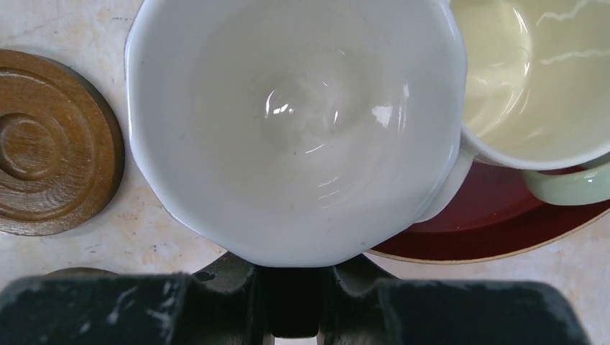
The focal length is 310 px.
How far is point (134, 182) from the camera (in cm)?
19.8
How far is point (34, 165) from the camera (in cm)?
18.6
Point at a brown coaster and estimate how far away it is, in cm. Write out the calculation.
Position in the image: (62, 150)
Edge pixels: (62, 65), (62, 231)
Apparent span = 231 − 65 = 166 px
Physical span ≈ 10.0 cm
Distance from the camera = focal length × physical span / apparent span = 310 × 10.0 / 166 = 18.7 cm
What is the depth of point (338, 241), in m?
0.080
